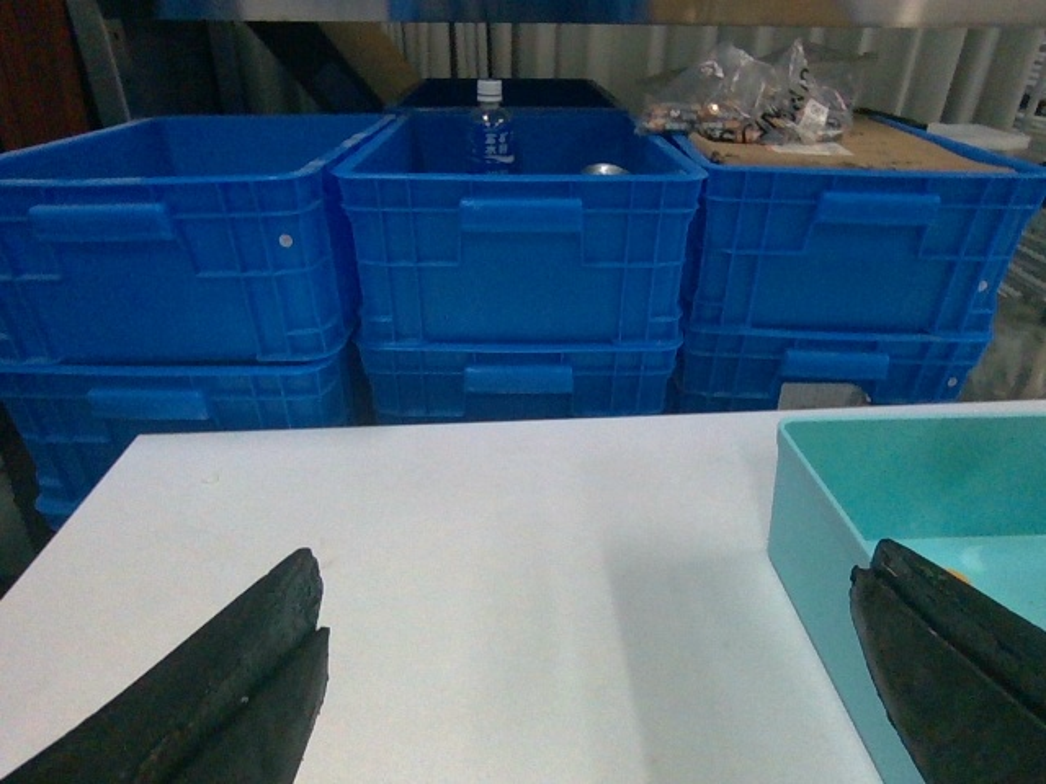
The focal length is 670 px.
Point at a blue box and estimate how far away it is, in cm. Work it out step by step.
Location: (543, 253)
Edge pixels: (354, 228), (689, 225)
Size in the image = √((689 − 354)² + (228 − 225)²) = 335 px
True size ≈ 28.9 cm
Distance from the camera = focal length × true size / size in the image = 670 × 28.9 / 335 = 57.8 cm
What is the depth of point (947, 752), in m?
0.085
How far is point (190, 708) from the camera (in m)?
0.068
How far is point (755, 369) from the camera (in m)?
0.685
